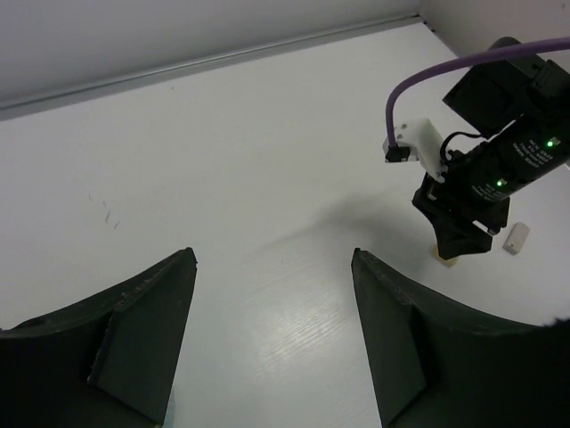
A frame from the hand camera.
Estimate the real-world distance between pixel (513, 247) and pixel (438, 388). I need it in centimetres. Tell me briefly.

54.9 cm or so.

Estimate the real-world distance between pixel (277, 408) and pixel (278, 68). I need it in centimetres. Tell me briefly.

55.7 cm or so.

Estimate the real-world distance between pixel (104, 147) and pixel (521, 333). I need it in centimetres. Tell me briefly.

56.8 cm or so.

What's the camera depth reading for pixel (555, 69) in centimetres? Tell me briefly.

It's roughly 29.3 cm from the lens.

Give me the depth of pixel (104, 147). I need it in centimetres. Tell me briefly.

Its depth is about 51.1 cm.

